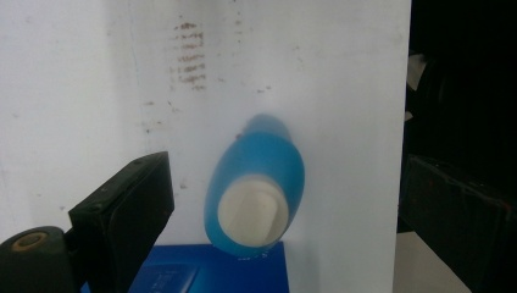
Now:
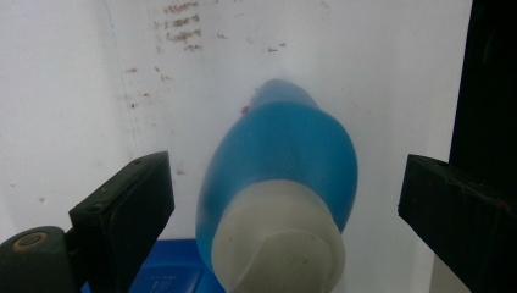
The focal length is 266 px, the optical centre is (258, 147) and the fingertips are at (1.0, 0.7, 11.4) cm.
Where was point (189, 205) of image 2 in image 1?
[190, 214]
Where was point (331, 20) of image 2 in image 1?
[305, 70]
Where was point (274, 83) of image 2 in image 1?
[260, 117]
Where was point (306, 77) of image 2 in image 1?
[285, 113]
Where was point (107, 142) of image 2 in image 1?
[124, 159]
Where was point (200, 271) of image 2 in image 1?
[197, 268]
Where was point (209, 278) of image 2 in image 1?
[204, 272]
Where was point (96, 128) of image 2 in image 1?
[116, 148]
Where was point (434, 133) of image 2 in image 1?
[384, 158]
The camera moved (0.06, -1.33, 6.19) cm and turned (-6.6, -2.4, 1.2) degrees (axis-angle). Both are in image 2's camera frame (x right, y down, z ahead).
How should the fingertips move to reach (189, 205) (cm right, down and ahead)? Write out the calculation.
In image 1: (190, 214)
Lens distortion: small
Corrected for the turn = (190, 214) rotated by (6.6, 2.4, -1.2) degrees = (204, 183)
Parallax in y = 183 − 205 = -22 px
Pixels from centre = 183 − 147 = 36 px
Depth = (focal length × move down − pixels from centre × move ahead) ÷ parallax = (266 × (-1.33) − 36 × 6.19) ÷ (-22) = (-353.78 − 222.84) ÷ (-22) = -576.62 ÷ (-22) = 26.2 cm
Right of the camera = (x − centre x) × depth ÷ focal length = (189 − 258) × 26.2 ÷ 266 = -6.8 cm
Down from the camera = (y − centre y) × depth ÷ focal length = (205 − 147) × 26.2 ÷ 266 = 5.7 cm
From the fingertips = (right, down, depth) − fingertips = (-6.8, 5.7, 26.2) − (1.0, 0.7, 11.4) = (-7.8, 5.0, 14.8) cm
Between the fingers? no
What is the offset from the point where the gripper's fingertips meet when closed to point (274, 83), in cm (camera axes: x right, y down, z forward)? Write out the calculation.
In image 1: (260, 117)
Lens distortion: small
Corrected for the turn = (260, 117) rotated by (6.6, 2.4, -1.2) degrees = (270, 85)
Parallax in x = 270 − 274 = -4 px, too small to triangulate
Estimated depth ≈ 23.0 cm
Right of the camera = (x − centre x) × depth ÷ focal length = (274 − 258) × 23.0 ÷ 266 = 1.4 cm
Down from the camera = (y − centre y) × depth ÷ focal length = (83 − 147) × 23.0 ÷ 266 = -5.5 cm
From the fingertips = (right, down, depth) − fingertips = (1.4, -5.5, 23.0) − (1.0, 0.7, 11.4) = (0.4, -6.2, 11.6) cm
Between the fingers? no
